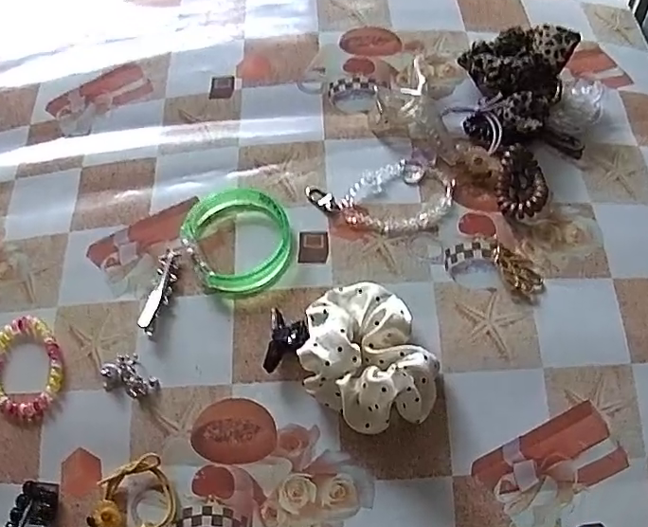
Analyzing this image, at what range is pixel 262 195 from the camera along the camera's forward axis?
40.7cm

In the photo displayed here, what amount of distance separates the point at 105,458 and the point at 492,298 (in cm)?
27.2

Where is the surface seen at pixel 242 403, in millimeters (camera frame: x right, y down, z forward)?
(-51, 85, 349)

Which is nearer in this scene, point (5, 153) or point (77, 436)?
point (77, 436)

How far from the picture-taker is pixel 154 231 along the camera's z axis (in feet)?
1.362

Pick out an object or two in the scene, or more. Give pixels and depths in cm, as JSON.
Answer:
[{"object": "counter", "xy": [611, 383], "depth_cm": 34.3}]

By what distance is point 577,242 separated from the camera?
395 millimetres

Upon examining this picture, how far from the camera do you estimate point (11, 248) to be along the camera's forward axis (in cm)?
41.8

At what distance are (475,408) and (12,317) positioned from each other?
0.332 metres

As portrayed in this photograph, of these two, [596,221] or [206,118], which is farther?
[206,118]

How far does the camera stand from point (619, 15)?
516mm

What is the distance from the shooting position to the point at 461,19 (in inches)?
19.83

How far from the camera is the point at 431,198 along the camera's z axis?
1.364 ft

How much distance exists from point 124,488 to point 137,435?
0.035 meters

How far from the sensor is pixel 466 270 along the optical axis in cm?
38.7

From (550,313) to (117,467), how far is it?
299 mm

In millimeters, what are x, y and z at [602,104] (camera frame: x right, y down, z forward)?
(241, -147, 459)

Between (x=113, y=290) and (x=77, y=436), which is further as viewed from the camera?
(x=113, y=290)
